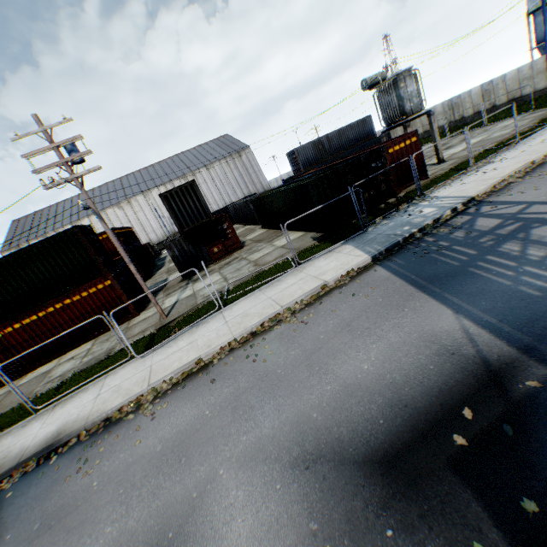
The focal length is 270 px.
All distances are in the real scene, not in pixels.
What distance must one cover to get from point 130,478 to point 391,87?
2360 centimetres

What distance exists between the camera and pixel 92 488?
581cm

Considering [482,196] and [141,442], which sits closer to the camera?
[141,442]

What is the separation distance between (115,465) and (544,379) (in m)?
8.29

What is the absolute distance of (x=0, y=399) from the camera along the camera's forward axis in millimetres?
13203

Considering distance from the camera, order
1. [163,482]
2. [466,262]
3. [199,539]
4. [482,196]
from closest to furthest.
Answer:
[199,539] → [163,482] → [466,262] → [482,196]

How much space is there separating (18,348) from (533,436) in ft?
67.9

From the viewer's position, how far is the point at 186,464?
17.5 ft

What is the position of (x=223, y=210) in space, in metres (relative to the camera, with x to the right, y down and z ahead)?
(-7.66, -9.63, 41.91)

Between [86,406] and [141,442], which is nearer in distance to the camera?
[141,442]

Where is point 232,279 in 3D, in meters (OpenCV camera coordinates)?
(-2.25, 0.31, 15.14)

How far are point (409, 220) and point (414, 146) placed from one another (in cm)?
761

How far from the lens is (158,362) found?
9508 mm

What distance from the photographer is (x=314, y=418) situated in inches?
199

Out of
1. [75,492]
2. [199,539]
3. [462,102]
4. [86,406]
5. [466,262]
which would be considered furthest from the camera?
[462,102]

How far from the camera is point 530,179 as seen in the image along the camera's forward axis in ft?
35.4

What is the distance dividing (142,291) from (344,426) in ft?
62.7

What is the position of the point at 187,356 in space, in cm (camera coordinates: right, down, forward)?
(-282, 274, 899)

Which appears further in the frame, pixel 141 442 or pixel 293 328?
pixel 293 328

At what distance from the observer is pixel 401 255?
9.53m

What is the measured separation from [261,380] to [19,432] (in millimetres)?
9077

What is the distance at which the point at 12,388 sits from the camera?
31.1 feet

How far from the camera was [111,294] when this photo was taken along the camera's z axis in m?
15.9
